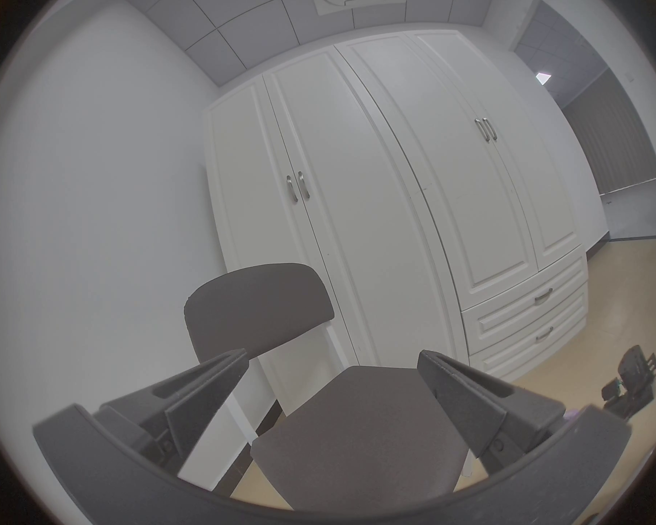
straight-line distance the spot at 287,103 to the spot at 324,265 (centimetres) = 72.2
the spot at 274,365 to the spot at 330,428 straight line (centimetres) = 45.8
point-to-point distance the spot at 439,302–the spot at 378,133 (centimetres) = 63.9
